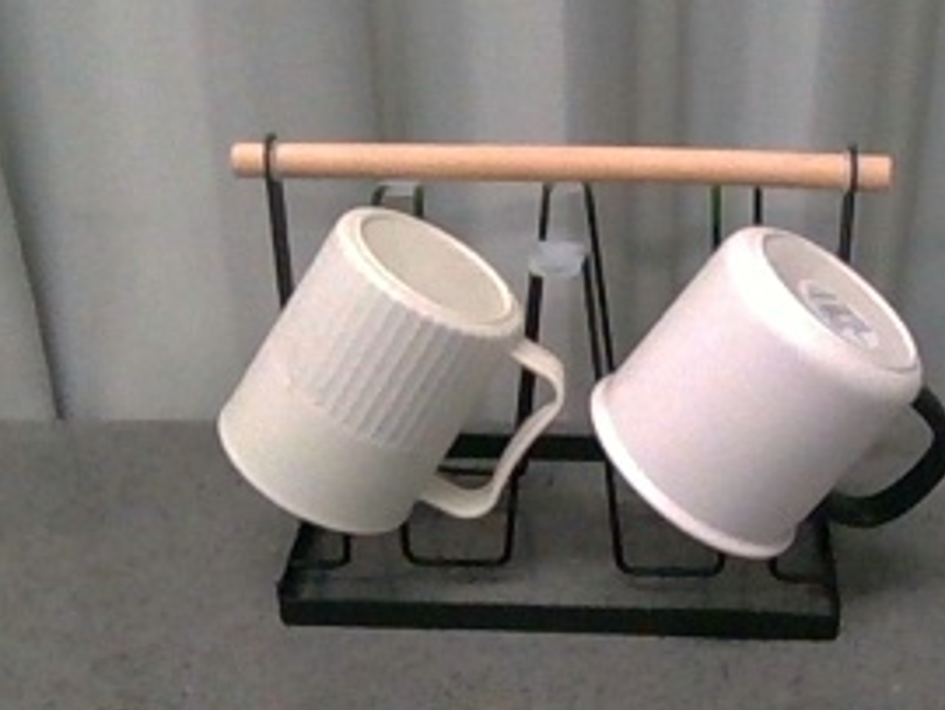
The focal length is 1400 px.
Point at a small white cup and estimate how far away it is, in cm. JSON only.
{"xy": [397, 330], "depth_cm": 47.5}
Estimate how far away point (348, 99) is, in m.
0.64
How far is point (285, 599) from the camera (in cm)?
56.4
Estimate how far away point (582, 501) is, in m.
0.64
